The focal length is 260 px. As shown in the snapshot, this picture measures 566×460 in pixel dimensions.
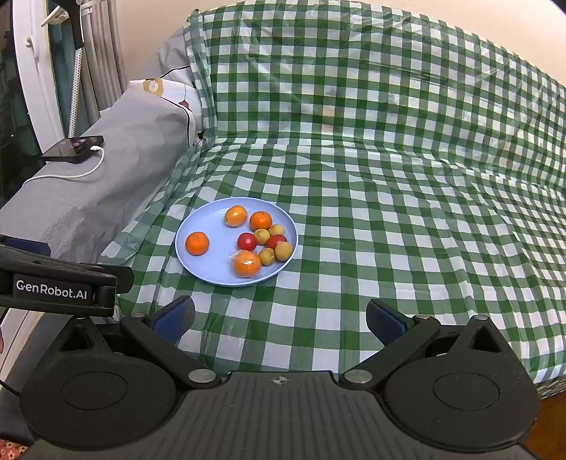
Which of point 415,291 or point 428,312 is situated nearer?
point 428,312

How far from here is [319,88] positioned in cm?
62.9

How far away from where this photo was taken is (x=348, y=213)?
0.492m

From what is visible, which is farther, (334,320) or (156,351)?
(334,320)

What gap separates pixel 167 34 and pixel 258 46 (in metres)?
0.466

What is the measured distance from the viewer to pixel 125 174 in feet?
1.363

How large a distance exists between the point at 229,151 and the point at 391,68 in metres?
0.495

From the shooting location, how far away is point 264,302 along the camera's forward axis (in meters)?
0.351

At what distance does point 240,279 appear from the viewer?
37.5cm

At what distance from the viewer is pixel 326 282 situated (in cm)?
37.6

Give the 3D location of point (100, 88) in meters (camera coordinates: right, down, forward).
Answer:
(-0.668, -0.549, 0.699)

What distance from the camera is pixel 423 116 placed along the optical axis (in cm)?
61.5

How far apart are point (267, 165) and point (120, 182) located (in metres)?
0.330

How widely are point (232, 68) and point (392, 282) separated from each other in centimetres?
65.8

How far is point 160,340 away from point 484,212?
0.666m

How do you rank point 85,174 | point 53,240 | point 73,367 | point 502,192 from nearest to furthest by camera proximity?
point 73,367, point 53,240, point 85,174, point 502,192

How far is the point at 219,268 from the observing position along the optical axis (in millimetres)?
389

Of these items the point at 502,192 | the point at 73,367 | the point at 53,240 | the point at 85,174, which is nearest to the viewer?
the point at 73,367

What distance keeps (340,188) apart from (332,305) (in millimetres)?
283

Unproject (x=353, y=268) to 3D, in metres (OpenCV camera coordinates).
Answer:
(0.113, 0.049, 0.395)

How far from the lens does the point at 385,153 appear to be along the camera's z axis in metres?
0.637

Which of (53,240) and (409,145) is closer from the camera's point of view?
(53,240)

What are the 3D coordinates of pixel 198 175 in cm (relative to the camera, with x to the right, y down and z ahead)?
(-18.2, -13.5, 56.1)
